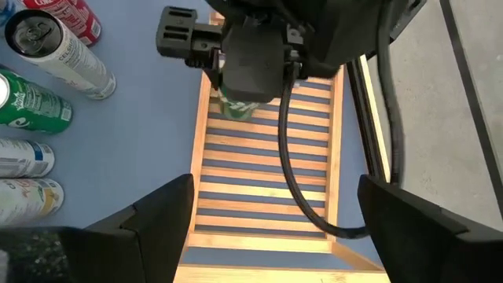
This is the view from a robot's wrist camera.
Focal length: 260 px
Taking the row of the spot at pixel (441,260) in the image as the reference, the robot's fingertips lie above it.
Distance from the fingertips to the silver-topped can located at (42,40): 31.7 centimeters.
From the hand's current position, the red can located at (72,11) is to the left.
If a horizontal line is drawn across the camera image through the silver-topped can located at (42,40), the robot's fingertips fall below it.
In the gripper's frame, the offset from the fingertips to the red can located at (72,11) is 26.7 centimeters to the left, 10.4 centimeters up and 29.9 centimeters forward.
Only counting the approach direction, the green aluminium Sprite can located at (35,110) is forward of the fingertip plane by 21.9 centimeters.
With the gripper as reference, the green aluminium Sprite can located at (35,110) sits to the left.
